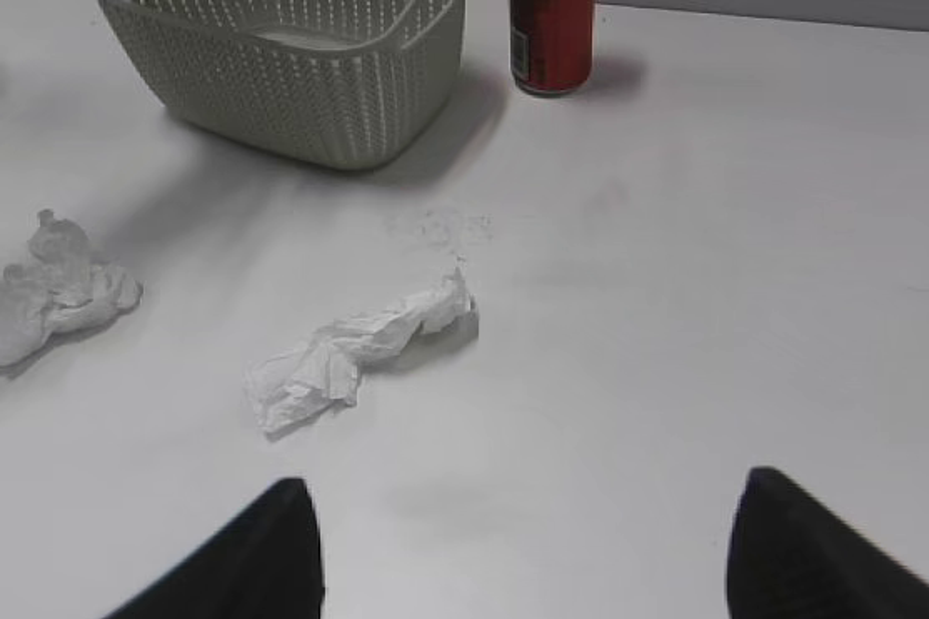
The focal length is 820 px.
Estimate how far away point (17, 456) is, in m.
0.38
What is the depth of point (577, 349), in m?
0.41
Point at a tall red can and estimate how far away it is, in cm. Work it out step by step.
Location: (551, 29)
Edge pixels: (512, 47), (592, 47)
Apparent span = 592 - 512 = 80 px
True span ≈ 5.2 cm
Depth = focal length · true span / apparent span = 820 · 5.2 / 80 = 53.3 cm
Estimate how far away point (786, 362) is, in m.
0.41
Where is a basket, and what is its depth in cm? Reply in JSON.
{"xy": [324, 82], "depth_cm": 44.1}
